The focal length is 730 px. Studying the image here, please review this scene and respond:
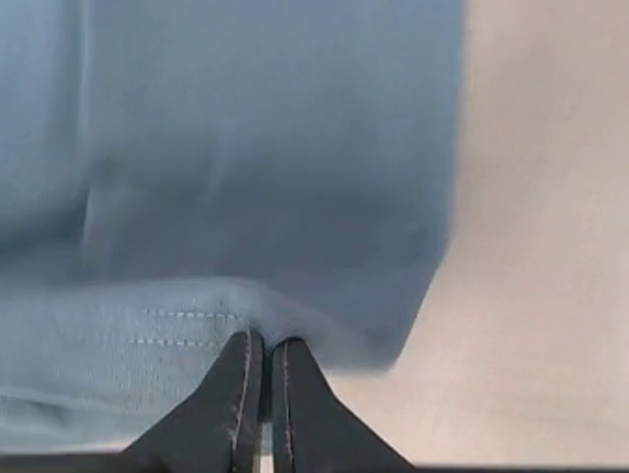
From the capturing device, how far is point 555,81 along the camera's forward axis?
230mm

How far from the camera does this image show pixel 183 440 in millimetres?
88

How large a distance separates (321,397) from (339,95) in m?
0.16

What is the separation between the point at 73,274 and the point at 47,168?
42 millimetres

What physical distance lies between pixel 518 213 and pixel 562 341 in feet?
0.15

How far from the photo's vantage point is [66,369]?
7.48 inches

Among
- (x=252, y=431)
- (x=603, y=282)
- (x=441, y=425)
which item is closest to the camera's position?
(x=252, y=431)

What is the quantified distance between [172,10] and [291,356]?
0.17m

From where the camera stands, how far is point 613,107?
22.7cm

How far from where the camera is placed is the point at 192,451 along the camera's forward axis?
0.277ft

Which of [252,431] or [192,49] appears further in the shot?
[192,49]

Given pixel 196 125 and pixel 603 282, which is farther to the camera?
pixel 196 125

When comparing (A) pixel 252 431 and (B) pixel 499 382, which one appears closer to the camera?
(A) pixel 252 431

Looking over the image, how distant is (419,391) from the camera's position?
256 mm

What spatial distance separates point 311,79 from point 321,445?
0.586 ft

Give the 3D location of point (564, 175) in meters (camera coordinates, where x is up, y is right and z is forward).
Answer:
(0.019, 0.079, 0.234)

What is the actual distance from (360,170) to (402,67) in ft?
0.12

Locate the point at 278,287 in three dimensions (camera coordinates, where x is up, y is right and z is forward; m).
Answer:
(-0.018, -0.013, 0.259)

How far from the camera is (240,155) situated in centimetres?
25.9

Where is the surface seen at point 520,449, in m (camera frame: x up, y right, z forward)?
(-0.073, 0.071, 0.251)

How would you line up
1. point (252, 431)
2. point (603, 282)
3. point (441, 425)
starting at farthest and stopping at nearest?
point (441, 425), point (603, 282), point (252, 431)

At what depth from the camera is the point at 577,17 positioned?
0.23 metres

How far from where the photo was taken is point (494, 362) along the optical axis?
0.25 meters
